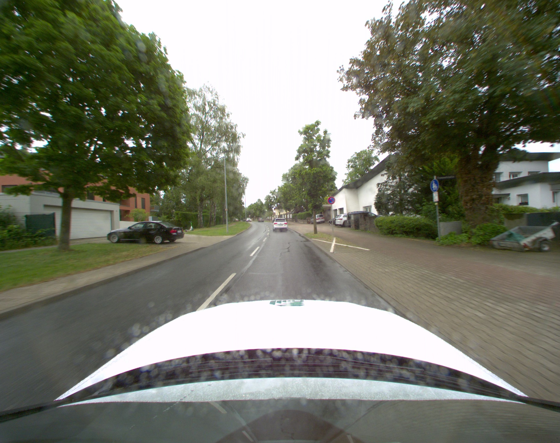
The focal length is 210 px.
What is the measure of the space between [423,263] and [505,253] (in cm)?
325

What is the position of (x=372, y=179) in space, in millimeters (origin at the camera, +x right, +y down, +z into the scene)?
(11537, -5199, 27185)

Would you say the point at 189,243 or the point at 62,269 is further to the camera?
the point at 189,243

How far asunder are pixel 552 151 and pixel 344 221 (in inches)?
944

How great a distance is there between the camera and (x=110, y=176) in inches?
504

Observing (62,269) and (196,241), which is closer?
(62,269)

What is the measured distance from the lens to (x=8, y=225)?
1218 cm

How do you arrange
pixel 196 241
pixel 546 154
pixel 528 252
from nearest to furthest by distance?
pixel 528 252 < pixel 196 241 < pixel 546 154

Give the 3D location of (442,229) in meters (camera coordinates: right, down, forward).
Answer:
(7.56, 0.42, 10.00)

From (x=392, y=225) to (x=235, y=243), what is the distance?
10441mm

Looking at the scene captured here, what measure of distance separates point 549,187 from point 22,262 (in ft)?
67.1

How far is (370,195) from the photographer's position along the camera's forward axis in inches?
1091

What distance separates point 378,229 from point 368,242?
20.9ft

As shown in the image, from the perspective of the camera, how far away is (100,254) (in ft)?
29.2

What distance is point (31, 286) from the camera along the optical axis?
15.6 ft

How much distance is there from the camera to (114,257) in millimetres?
8563

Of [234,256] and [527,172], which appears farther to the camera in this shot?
[527,172]

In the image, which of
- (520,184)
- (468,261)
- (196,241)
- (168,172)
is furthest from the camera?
(520,184)

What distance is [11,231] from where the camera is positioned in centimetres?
1214

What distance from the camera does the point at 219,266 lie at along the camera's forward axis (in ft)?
23.0

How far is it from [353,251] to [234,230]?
731 inches

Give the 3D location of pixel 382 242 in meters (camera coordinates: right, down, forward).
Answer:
(5.15, 1.16, 10.99)

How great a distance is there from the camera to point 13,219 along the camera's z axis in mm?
12492
